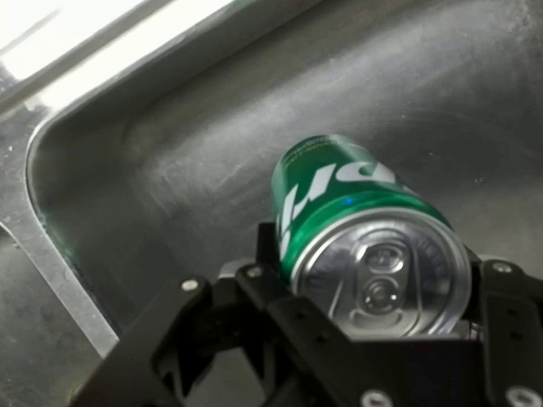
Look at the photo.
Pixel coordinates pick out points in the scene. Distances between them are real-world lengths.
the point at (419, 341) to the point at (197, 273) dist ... 290 millimeters
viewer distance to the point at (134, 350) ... 92 millimeters
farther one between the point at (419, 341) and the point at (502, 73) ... the point at (502, 73)
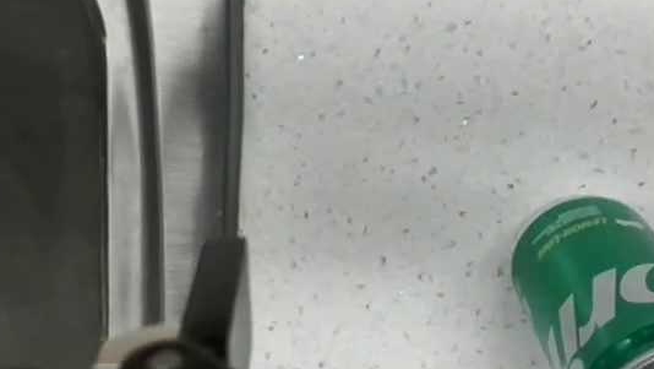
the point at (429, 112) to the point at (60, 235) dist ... 250 millimeters
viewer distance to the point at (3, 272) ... 497 millimeters
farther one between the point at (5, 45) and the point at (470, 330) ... the point at (5, 45)
